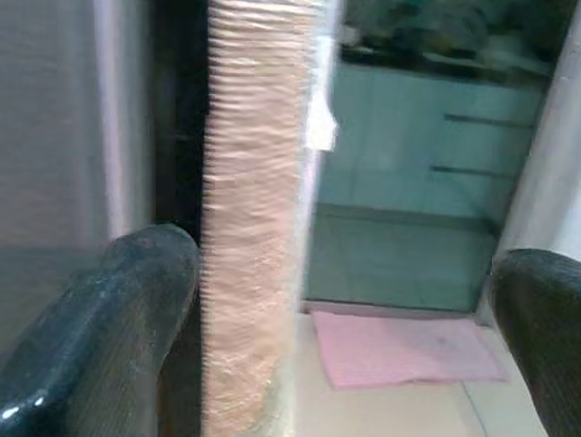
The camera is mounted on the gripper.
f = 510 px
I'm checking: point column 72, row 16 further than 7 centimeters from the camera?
yes
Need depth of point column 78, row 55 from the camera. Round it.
10 centimeters
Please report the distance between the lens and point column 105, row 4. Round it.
9 centimeters
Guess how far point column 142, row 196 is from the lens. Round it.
11 centimeters
